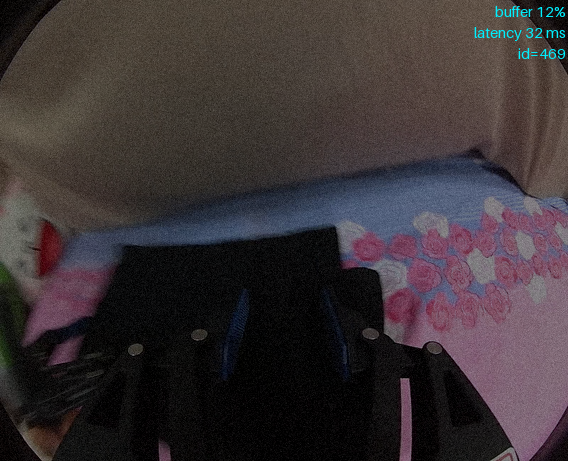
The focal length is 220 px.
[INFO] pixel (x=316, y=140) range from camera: 18.4 cm.
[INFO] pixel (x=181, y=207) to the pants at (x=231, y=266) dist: 14.9 cm.
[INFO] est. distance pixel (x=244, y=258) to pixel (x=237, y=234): 6.3 cm.
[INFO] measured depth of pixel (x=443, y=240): 16.2 cm.
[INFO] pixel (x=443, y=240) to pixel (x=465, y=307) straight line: 6.5 cm.
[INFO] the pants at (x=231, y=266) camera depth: 19.1 cm.
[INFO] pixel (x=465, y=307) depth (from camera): 12.2 cm.
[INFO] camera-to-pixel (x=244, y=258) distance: 19.3 cm.
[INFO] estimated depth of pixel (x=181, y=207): 28.1 cm.
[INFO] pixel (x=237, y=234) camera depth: 24.9 cm.
